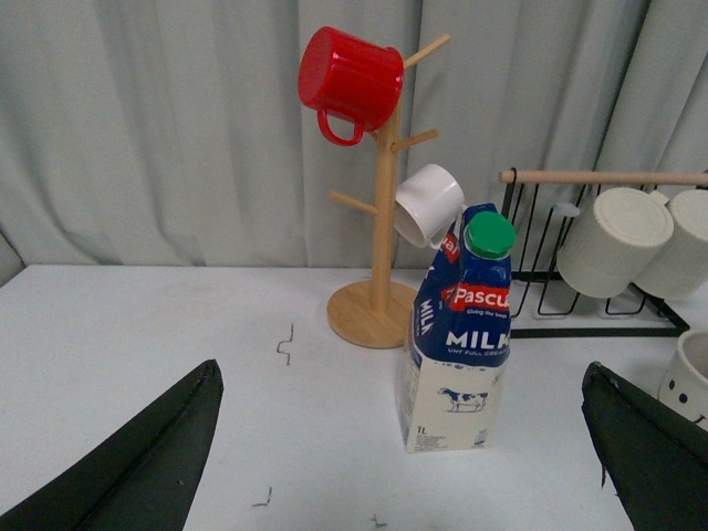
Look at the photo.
From the camera's perspective, is 'to the left of the wooden mug tree' a wrong description of where the green cap at (490, 235) is?
(a) yes (b) no
Answer: a
From the camera's view, which side of the small white mug at (684, 384) should I push, left or right, to slide it toward the cup?
(a) right (b) left
Answer: a
If the box drawn around the cup is expanded until it covers the small white mug at (684, 384) too, which vertical edge of the box stays where it was, the right or left one?
(a) right (b) left
Answer: b
Lowering the maximum range of a depth filter until one of the cup or the green cap at (490, 235) is dropped, which goes first?
(a) the green cap (b) the cup
Answer: b
If the wrist camera were remounted upside down, on which side of the green cap at (490, 235) would the gripper show up in its photos, left or right?
(a) left (b) right
Answer: b
